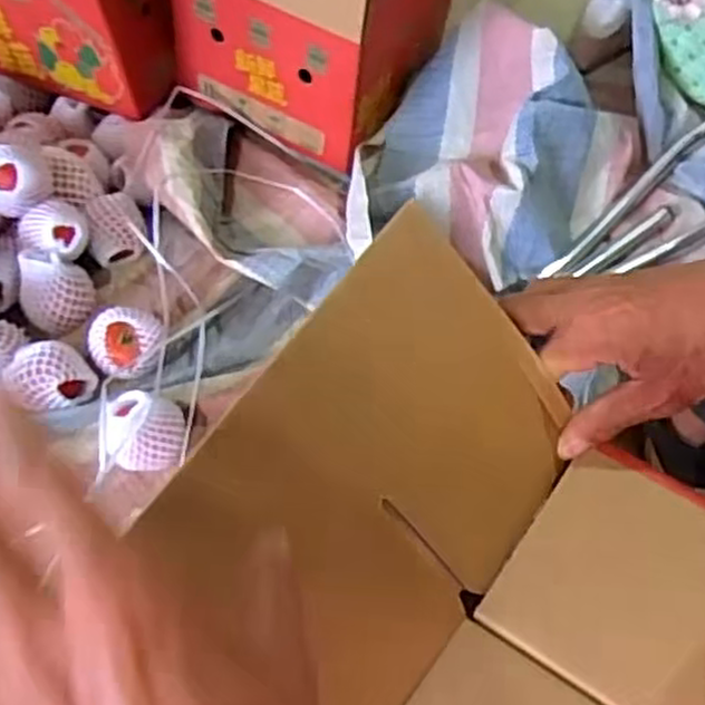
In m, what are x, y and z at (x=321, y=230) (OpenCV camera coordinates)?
(-0.035, -0.140, 0.966)

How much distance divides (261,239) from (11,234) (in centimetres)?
27.4

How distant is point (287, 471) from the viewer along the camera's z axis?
0.362 meters

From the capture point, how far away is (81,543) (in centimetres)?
22.3

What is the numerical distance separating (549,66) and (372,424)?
0.699 meters

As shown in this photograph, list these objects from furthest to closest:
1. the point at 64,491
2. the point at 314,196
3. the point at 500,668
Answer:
the point at 314,196
the point at 500,668
the point at 64,491

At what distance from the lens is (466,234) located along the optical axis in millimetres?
939

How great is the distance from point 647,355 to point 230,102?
0.767m

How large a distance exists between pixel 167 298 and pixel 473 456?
58.6 centimetres

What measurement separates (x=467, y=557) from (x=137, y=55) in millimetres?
777

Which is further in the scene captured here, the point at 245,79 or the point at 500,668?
the point at 245,79

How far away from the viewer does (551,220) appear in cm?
93.2

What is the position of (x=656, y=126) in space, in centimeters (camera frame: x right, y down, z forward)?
(37.0, -27.5, 101.7)

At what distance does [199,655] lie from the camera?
0.221 meters

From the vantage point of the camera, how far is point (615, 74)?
3.662 ft

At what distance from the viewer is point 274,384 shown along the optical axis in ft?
1.185

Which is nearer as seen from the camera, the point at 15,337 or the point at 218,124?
the point at 15,337

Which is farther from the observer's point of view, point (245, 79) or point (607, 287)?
point (245, 79)

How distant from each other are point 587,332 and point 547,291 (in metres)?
0.040

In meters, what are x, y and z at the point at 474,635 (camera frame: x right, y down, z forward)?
(0.062, 0.143, 0.417)

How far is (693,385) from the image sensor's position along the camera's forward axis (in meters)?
0.431

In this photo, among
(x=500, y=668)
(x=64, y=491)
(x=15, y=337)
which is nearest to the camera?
(x=64, y=491)

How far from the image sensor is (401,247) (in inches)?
15.71
